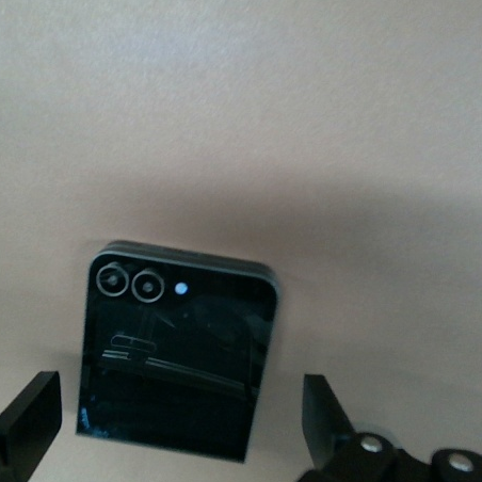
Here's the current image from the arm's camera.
The tool-frame vertical offset from the gripper line to the phone comes out to 1.1 inches up.
